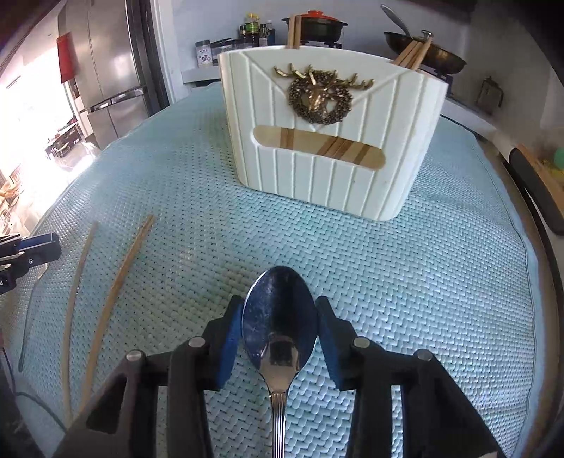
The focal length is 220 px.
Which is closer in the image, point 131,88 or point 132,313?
point 132,313

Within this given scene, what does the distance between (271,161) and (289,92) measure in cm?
6.0

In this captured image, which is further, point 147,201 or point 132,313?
point 147,201

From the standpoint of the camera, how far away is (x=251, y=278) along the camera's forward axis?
143mm

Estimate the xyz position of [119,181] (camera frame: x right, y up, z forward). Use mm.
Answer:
(-218, 85, 228)

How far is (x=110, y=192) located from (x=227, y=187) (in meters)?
0.174

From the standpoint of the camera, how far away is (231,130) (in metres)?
0.153

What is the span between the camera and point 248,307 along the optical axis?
104 mm

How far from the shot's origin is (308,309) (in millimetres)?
104

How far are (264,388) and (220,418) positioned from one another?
33 millimetres

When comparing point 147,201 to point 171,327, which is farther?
point 147,201

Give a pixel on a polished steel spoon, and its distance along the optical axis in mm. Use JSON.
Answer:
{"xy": [278, 321], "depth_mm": 99}

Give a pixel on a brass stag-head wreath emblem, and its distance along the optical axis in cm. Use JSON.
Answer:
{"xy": [320, 93], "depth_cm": 10.0}

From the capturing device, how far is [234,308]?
0.333 ft

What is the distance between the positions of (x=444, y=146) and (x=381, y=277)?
0.319m

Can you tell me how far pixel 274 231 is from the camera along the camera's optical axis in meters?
0.164

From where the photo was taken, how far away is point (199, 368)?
0.209ft

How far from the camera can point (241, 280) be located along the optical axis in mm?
142

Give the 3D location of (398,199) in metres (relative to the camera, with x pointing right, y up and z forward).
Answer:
(0.092, 0.034, 0.146)
